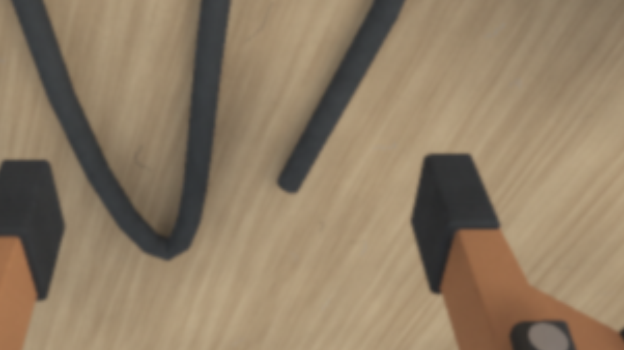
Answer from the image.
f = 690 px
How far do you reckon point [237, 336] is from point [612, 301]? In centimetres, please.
Approximately 12.4 cm.
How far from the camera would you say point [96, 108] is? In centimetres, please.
Roughly 17.0 cm.
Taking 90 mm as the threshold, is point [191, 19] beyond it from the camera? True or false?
true
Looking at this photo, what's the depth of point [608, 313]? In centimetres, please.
24.2 cm or so.
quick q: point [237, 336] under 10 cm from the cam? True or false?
false
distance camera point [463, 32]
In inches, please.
Roughly 6.6 in.
